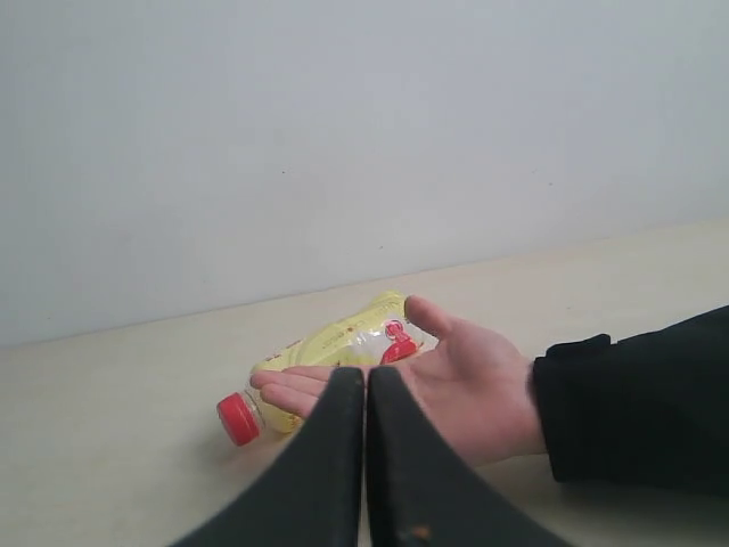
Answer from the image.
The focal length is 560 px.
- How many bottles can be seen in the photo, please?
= There is one bottle.
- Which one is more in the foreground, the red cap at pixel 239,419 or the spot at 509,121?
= red cap at pixel 239,419
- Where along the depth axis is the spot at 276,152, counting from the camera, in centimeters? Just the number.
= 64.4
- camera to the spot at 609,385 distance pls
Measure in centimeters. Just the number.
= 26.4
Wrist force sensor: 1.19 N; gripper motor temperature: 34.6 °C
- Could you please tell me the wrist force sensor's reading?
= 1.19 N
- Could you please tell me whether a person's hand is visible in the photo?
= Yes, a person's hand is visible.
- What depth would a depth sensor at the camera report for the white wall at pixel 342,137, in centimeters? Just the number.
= 63.0
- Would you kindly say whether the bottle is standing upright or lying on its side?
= Lying on its side.
